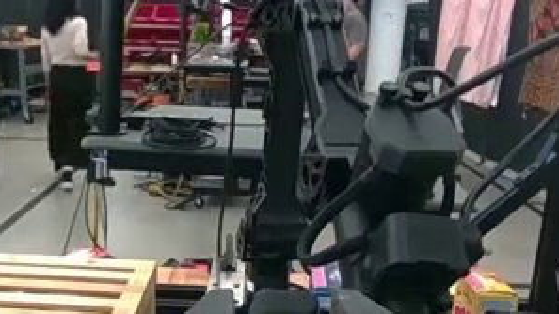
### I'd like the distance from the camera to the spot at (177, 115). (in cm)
It's 135.2 cm away.

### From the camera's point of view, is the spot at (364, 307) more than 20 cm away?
No

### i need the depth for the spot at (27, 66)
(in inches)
Its depth is about 217.2 in.

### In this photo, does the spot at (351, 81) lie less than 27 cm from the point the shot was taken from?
No

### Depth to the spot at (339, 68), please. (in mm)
Close to 559 mm.

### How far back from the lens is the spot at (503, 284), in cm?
Estimated at 63.5 cm.

